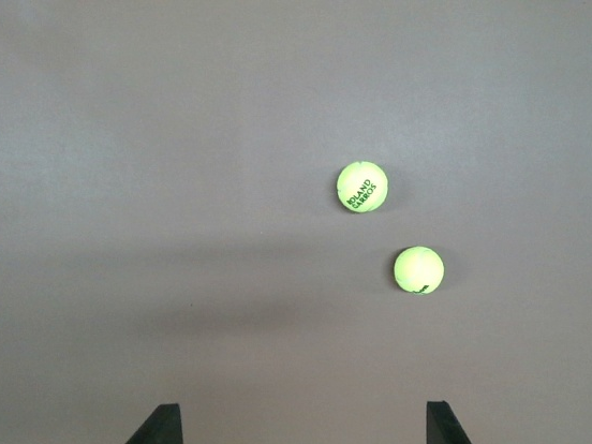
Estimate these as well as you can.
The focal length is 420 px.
The physical width of the plain ball at (417, 268) comes out to 6.9 centimeters.
The distance separating the printed ball at (364, 188) and the plain ball at (417, 268) is roughly 13.1 centimeters.
